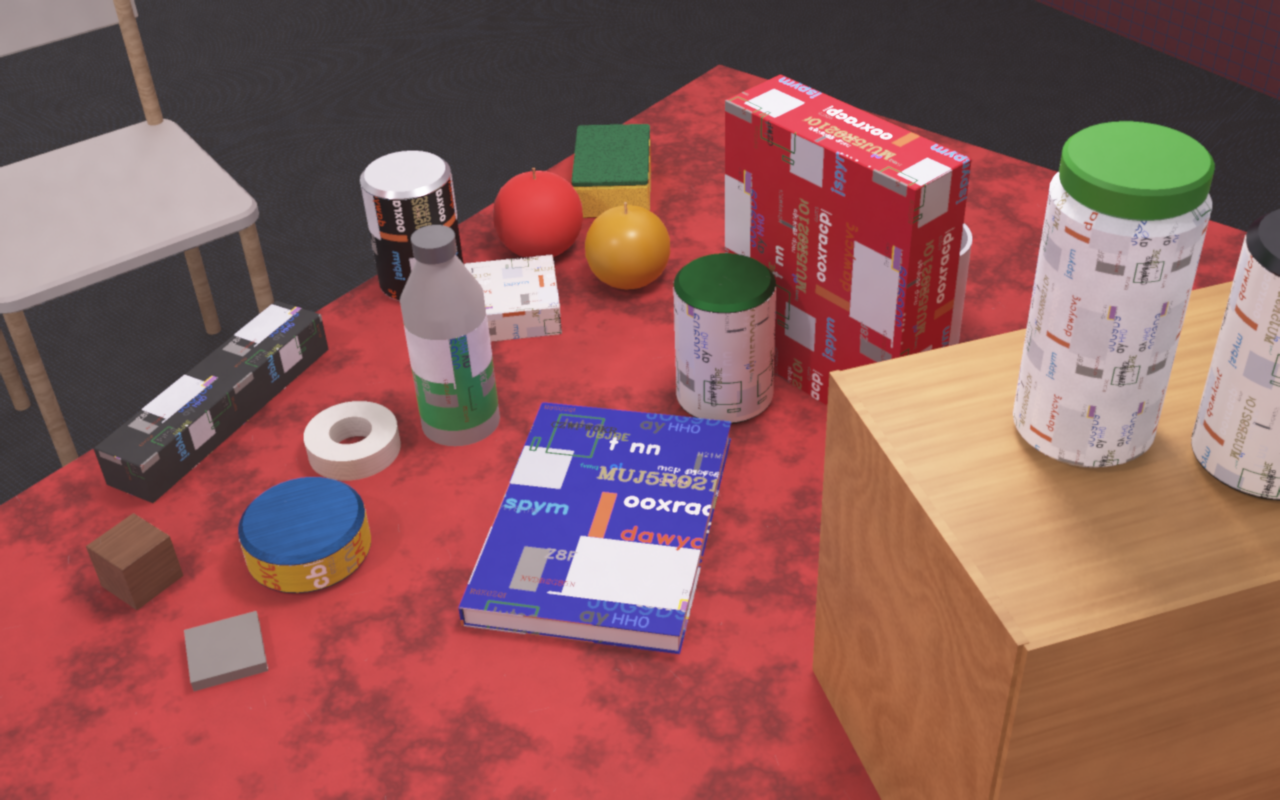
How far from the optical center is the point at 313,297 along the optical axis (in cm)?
290.1

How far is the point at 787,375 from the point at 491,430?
232mm

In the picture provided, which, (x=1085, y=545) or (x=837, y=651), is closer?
(x=1085, y=545)

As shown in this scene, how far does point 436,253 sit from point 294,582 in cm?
24.0

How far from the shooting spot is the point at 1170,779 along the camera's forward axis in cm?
68.9

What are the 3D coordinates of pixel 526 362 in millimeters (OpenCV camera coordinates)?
(-91, -30, 1138)

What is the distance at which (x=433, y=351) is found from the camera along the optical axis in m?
1.006

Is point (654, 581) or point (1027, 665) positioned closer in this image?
point (1027, 665)

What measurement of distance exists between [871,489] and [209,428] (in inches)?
21.81

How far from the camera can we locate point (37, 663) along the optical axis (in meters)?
0.911

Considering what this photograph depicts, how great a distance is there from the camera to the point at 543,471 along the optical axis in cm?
100.9

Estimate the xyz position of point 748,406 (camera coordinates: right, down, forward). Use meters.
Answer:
(0.081, 0.005, 1.058)

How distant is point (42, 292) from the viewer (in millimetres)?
2138

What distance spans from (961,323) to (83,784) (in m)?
0.730

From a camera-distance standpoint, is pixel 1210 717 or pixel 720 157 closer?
pixel 1210 717

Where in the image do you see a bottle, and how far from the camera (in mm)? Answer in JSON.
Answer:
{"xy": [448, 342], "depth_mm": 1001}

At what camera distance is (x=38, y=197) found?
7.687 ft

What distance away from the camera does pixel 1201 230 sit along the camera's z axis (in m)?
0.595

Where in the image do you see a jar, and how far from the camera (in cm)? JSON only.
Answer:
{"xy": [1111, 291], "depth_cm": 60.4}
